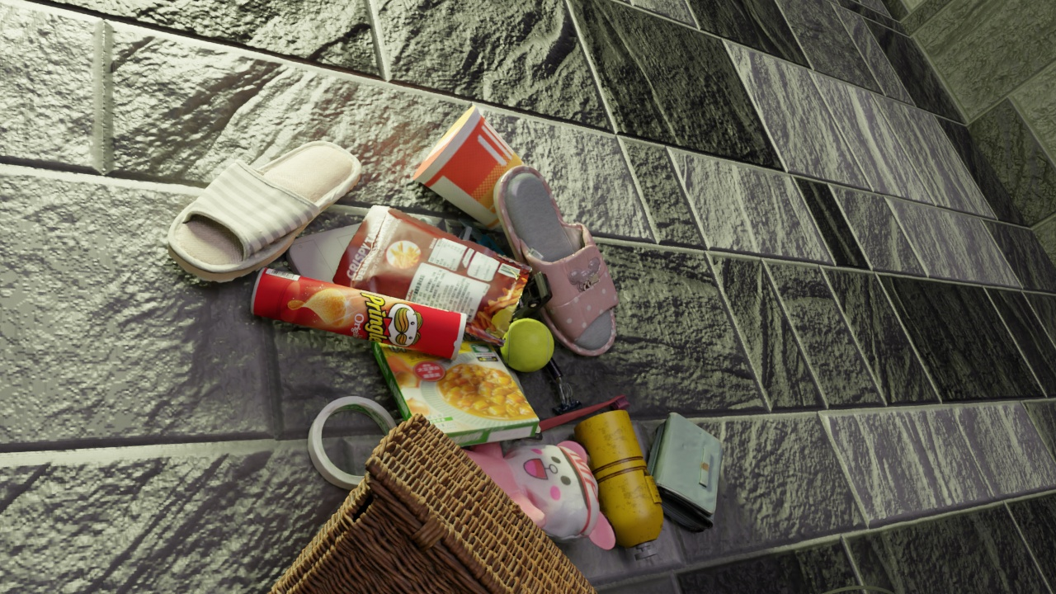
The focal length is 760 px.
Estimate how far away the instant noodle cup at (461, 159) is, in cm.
99.8
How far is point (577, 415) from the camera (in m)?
0.921
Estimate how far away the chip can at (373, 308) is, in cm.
79.5
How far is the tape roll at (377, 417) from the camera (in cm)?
76.7
